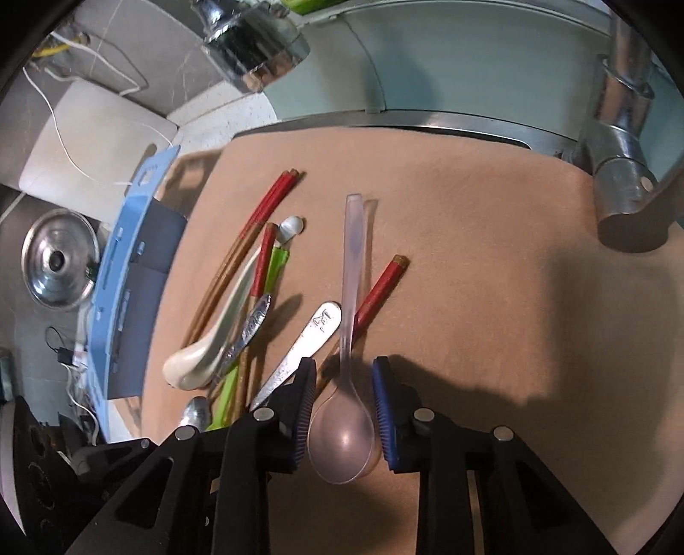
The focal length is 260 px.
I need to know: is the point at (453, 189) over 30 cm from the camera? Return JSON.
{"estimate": false}
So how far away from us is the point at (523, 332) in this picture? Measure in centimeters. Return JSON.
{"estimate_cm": 9.9}
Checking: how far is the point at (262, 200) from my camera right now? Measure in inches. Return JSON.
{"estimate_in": 7.4}
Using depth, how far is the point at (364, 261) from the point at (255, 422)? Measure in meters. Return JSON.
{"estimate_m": 0.097}
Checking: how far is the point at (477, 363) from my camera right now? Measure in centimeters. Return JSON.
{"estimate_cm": 10.6}
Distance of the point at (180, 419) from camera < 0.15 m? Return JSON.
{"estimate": false}
